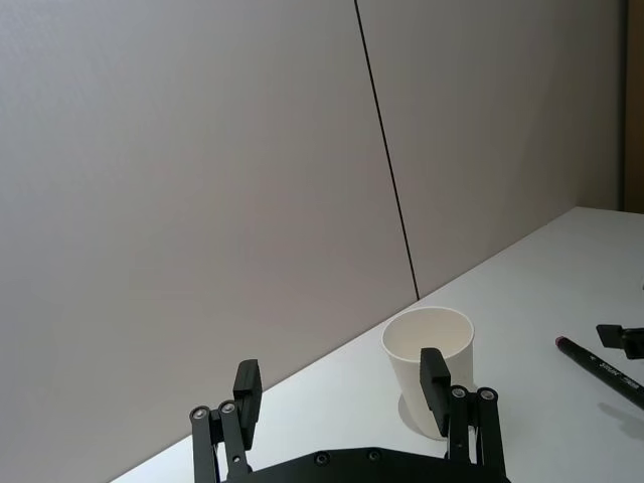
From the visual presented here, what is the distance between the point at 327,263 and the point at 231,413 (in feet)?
1.26

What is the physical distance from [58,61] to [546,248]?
0.74m

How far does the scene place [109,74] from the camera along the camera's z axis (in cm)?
38.1

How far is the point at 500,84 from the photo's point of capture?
0.64 metres

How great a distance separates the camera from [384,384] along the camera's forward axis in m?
0.48

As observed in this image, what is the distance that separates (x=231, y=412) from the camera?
0.531 feet

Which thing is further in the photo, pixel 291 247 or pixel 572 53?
pixel 572 53

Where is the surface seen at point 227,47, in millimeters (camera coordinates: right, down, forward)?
(-105, -205, 431)

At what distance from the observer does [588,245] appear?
675mm

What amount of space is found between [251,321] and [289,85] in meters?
0.29

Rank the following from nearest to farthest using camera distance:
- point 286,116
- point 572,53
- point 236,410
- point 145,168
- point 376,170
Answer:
point 236,410 < point 145,168 < point 286,116 < point 376,170 < point 572,53

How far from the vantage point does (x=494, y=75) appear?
24.98 inches

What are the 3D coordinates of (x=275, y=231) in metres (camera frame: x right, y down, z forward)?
(-0.061, -0.005, 0.497)

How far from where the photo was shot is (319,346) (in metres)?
0.56

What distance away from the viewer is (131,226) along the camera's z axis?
1.359ft

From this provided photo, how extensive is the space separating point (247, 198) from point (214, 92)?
4.85 inches

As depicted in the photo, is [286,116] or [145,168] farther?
[286,116]
